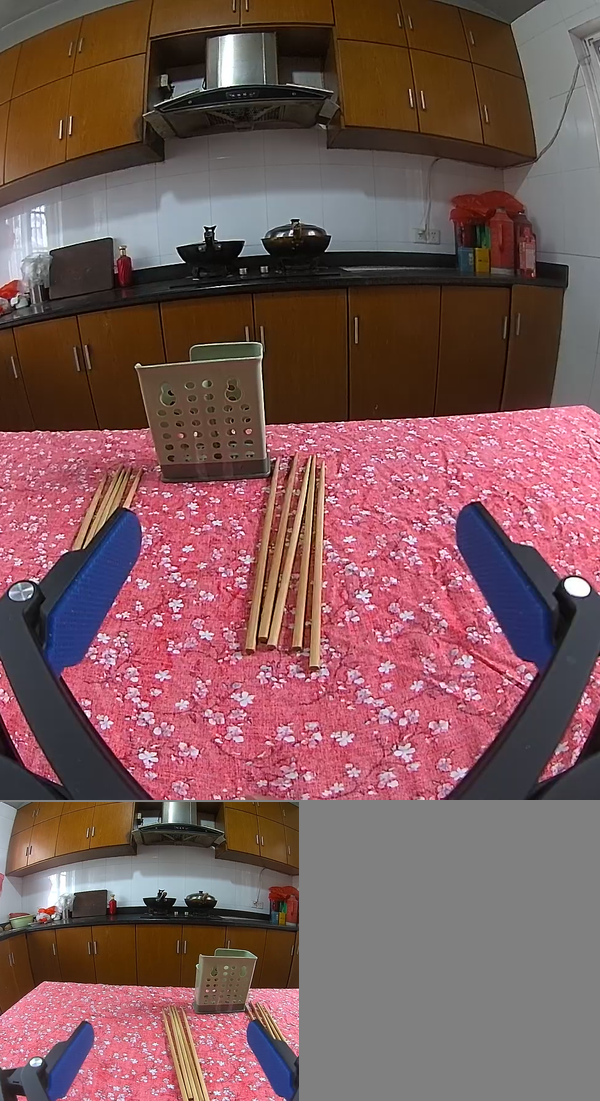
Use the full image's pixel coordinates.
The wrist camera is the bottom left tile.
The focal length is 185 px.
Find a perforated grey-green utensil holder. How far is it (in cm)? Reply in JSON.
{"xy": [222, 985], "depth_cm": 40.4}
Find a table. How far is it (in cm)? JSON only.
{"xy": [112, 1016], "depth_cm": 39.8}
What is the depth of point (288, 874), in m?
1.808
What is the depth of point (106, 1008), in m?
0.426
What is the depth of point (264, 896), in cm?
192.7
